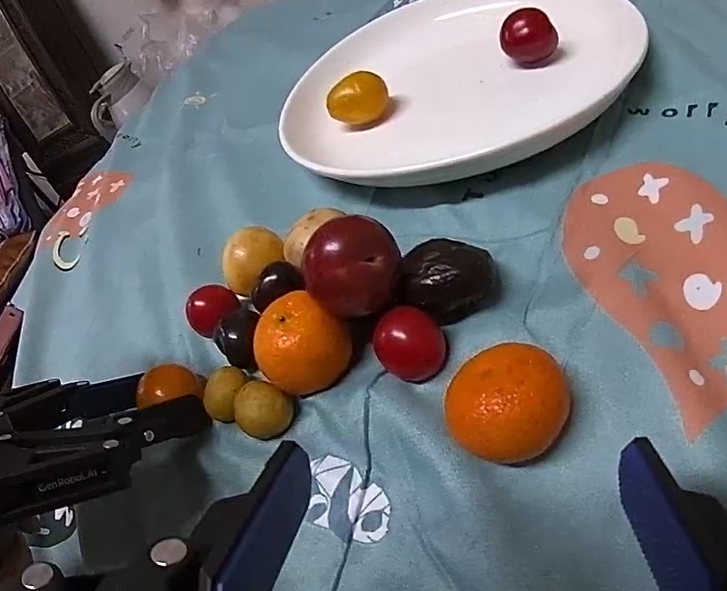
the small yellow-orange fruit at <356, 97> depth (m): 0.331
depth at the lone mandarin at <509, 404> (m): 0.160
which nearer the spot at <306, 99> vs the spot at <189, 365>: spot at <189, 365>
